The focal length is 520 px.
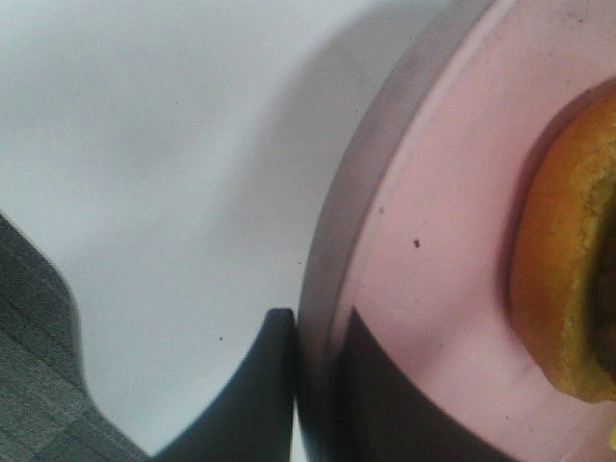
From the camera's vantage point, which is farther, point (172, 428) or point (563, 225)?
point (172, 428)

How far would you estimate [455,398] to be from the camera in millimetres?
147

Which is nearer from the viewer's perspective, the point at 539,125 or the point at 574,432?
the point at 539,125

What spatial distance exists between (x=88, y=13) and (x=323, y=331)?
10.4 centimetres

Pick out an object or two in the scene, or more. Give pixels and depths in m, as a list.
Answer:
- burger [569, 281]: 0.136 m

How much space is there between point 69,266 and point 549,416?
0.152 meters

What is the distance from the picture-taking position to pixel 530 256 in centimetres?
14.4

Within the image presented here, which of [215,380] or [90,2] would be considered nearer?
[90,2]

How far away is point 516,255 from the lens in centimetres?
14.8

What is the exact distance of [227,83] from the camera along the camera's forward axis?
15.9cm

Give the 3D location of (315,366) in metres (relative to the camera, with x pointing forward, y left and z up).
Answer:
(0.092, -0.001, -0.024)

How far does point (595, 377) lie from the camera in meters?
0.147

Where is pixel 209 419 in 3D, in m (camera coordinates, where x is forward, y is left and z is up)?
(0.073, 0.013, -0.026)

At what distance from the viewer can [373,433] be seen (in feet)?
0.233

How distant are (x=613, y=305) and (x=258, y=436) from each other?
11.1 centimetres

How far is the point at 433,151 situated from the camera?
12.0cm

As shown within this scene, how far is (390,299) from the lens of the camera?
127 mm

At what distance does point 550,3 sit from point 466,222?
5.4 centimetres
